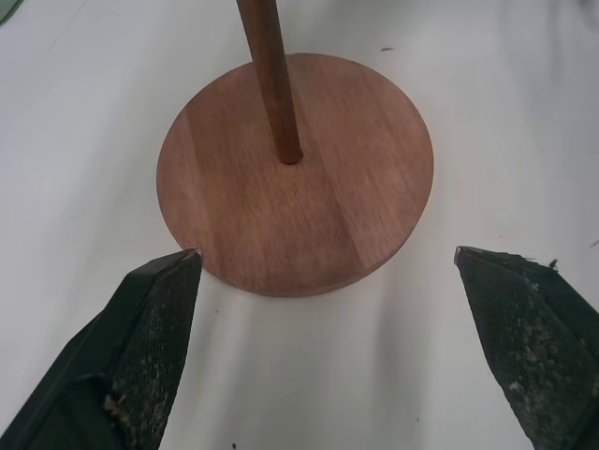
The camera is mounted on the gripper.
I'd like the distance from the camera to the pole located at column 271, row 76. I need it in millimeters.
133 millimeters
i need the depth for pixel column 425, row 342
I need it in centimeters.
15.8 centimeters
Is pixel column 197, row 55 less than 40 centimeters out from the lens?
yes
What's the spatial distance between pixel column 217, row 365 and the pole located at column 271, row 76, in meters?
0.123 meters
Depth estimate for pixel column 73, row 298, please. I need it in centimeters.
18.3 centimeters
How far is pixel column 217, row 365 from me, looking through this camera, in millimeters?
164 millimeters
